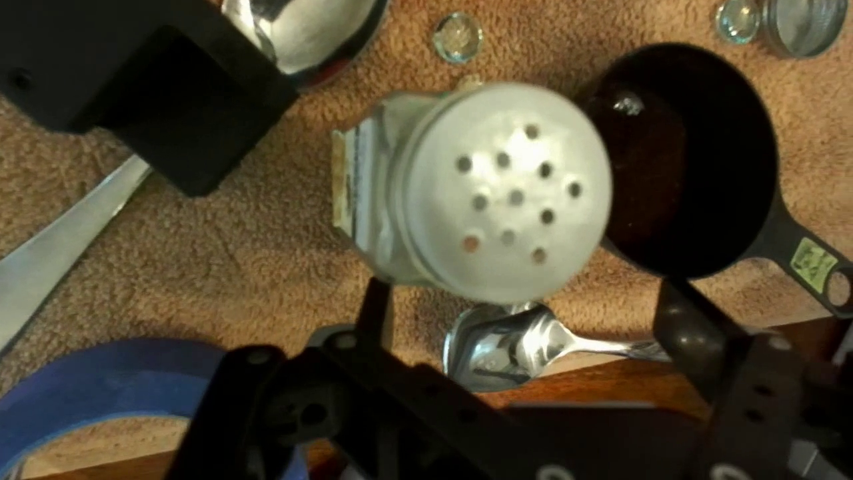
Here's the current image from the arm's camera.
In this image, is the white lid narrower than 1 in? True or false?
false
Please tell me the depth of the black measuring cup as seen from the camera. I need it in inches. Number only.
8.3
